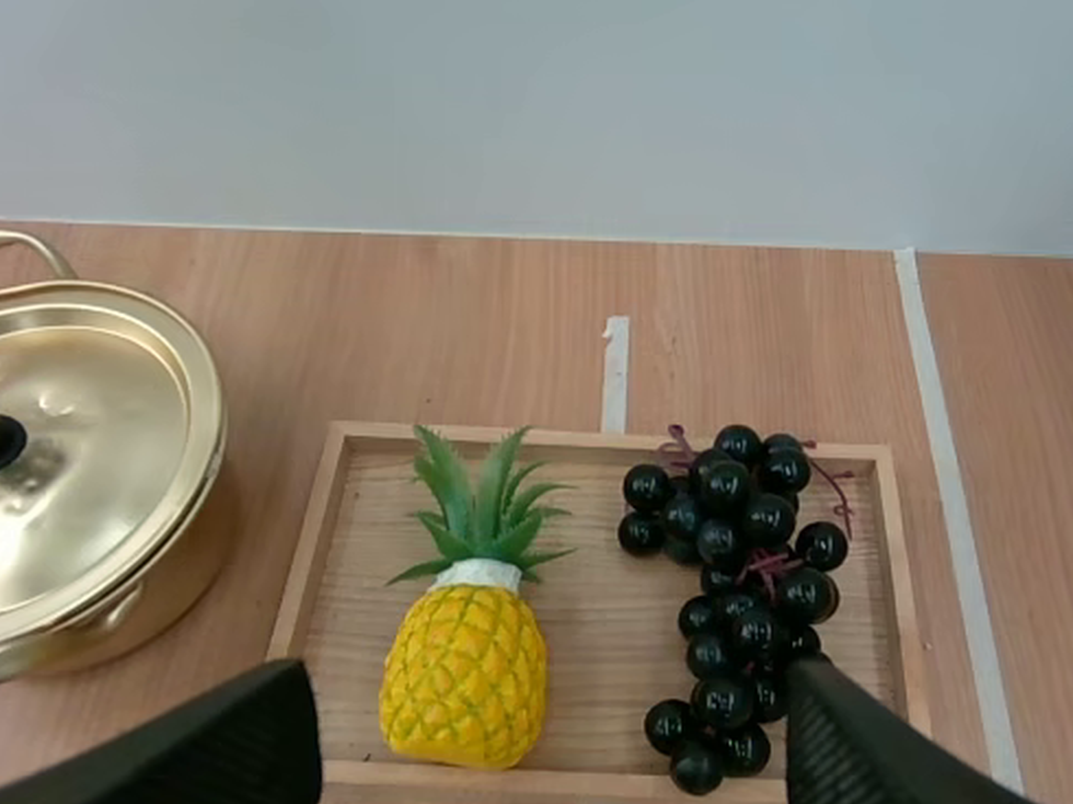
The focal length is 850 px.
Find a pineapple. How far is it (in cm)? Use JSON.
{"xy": [463, 669], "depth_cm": 29.0}
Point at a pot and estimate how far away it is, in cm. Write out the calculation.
Location: (84, 421)
Opposite edges: (87, 283), (87, 667)
Size in pixels = 667 - 283 = 384 px
True size ≈ 16.2 cm
Depth = focal length * true size / size in pixels = 850 * 16.2 / 384 = 35.9 cm
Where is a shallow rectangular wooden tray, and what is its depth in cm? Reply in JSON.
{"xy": [605, 603], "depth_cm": 36.5}
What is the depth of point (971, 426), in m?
0.43
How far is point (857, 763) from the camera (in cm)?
8.8
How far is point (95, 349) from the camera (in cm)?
35.0
